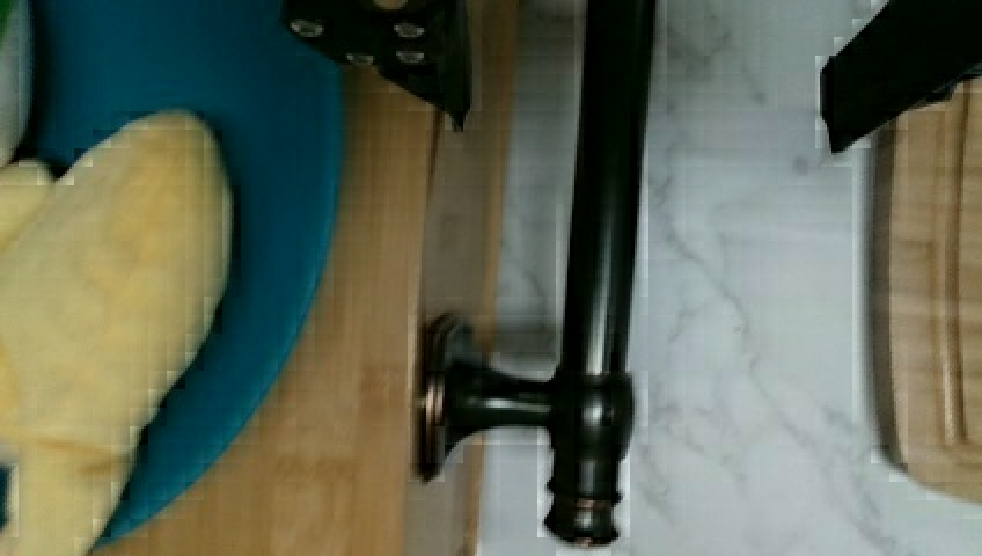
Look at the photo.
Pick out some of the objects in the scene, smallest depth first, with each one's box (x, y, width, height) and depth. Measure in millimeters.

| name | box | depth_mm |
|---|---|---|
| white object | [0, 0, 32, 167] | 176 |
| blue plate | [28, 0, 315, 540] | 180 |
| wooden cutting board | [97, 0, 419, 556] | 195 |
| wooden cutting board | [871, 83, 111, 417] | 273 |

